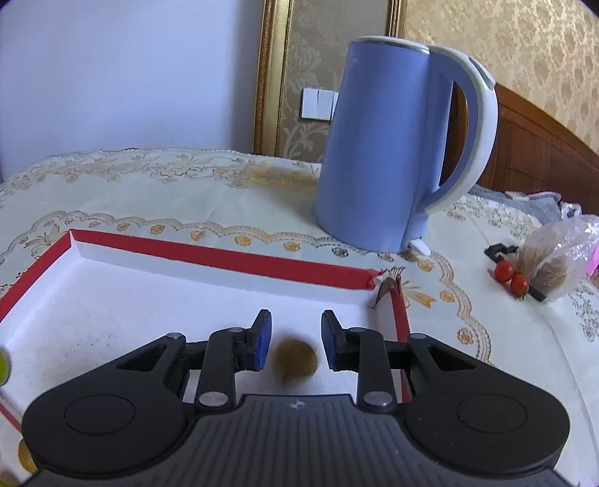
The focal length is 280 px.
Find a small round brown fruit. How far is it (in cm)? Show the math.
Position in the image: (296, 358)
Edge pixels: (274, 364), (316, 353)
Apparent size = √((316 − 274)² + (364 − 353)²) = 43 px
Physical size ≈ 3.0 cm
Depth = focal length × physical size ÷ apparent size = 280 × 3.0 ÷ 43 = 19.5 cm
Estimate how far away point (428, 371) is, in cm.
6.6
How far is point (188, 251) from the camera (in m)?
0.222
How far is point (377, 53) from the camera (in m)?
0.212
